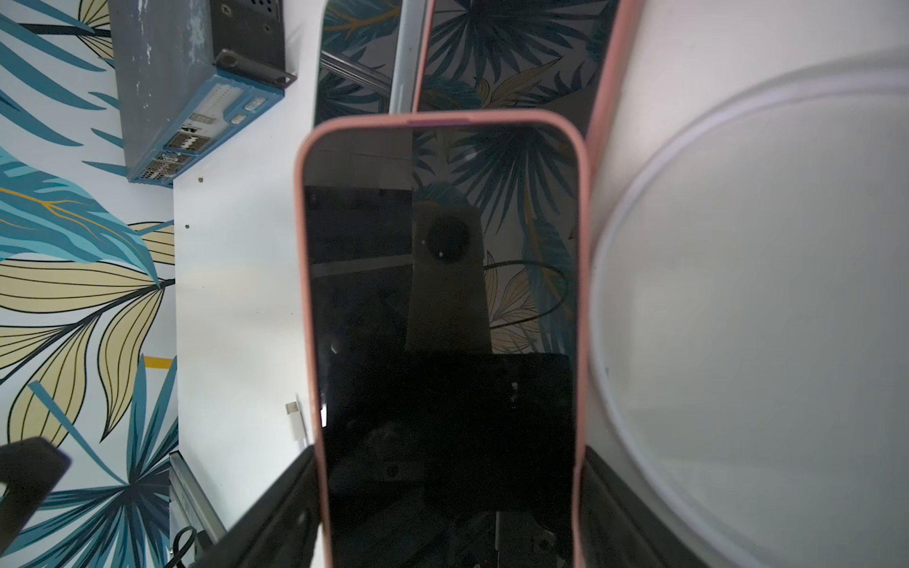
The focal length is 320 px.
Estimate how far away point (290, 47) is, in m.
0.22
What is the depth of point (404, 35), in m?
0.13
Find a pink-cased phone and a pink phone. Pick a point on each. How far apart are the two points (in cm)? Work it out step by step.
Pink-cased phone: at (462, 117), depth ≈ 8.0 cm
Pink phone: at (418, 226), depth ≈ 8.1 cm
Difference in the image plane ≈ 2.8 cm
Depth difference = 8.1 - 8.0 = 0.1 cm
Straight-line distance = √(difference in the image plane² + depth difference²) = √(2.8² + 0.1²) = 2.8 cm
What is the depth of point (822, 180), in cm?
6.7
